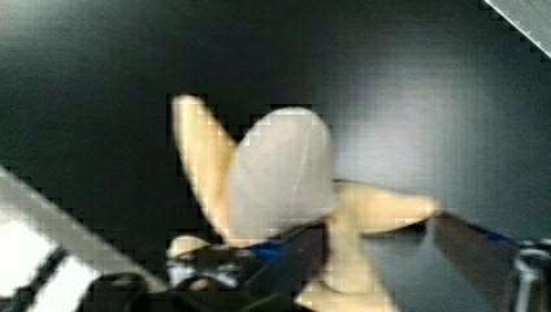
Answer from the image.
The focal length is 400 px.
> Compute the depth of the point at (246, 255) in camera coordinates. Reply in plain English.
Relative to the camera, the point at (246, 255) sits at a depth of 0.114 meters.
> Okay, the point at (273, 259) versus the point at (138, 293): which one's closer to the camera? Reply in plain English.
Looking at the point at (273, 259) and the point at (138, 293), what sits nearer the lens is the point at (138, 293).
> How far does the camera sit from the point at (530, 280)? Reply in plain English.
The image puts the point at (530, 280) at a depth of 0.114 meters.
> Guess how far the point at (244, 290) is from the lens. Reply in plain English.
The scene depth at the point at (244, 290) is 0.098 meters.
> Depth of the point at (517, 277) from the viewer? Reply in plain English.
The point at (517, 277) is at a depth of 0.118 meters.
